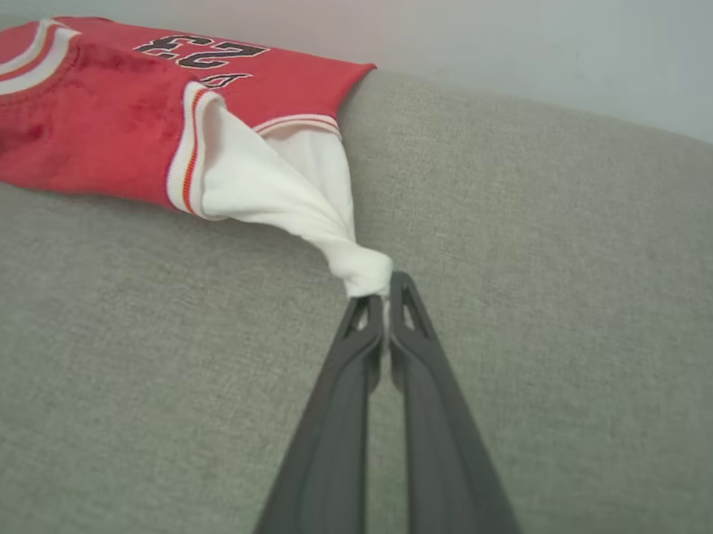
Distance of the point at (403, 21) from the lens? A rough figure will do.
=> roughly 41 cm
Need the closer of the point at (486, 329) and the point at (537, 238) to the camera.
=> the point at (486, 329)
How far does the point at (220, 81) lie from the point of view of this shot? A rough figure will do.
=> roughly 25 cm
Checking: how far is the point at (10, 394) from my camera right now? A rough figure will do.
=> roughly 15 cm
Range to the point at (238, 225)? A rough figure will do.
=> roughly 20 cm
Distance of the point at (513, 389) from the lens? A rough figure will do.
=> roughly 16 cm
